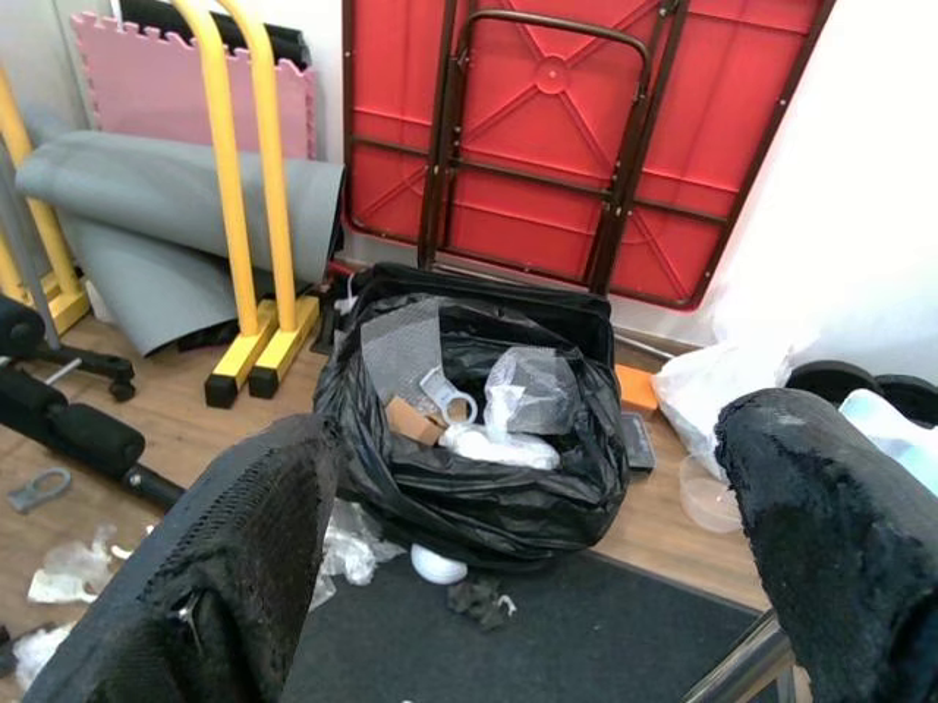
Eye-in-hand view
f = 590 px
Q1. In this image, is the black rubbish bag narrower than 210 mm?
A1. nope

